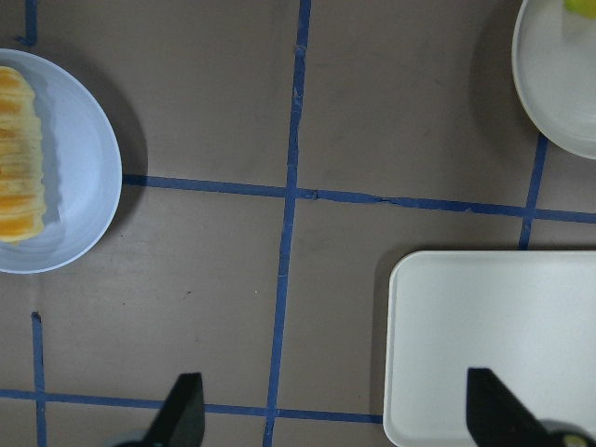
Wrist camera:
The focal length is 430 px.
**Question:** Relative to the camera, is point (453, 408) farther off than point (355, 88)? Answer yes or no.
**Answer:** Yes.

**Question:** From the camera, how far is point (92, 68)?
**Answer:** Its depth is about 39.3 cm.

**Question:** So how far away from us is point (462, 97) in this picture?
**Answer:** Its depth is about 40.6 cm.

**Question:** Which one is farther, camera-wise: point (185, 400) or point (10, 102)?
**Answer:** point (10, 102)

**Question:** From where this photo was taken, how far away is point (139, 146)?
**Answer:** Looks like 40.8 cm.

